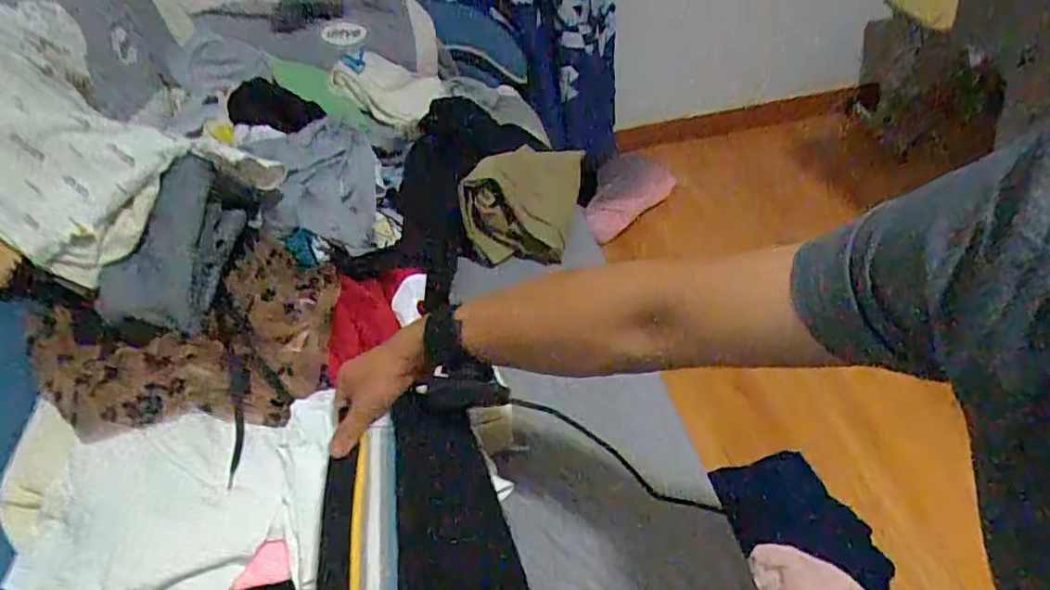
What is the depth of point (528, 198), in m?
0.889
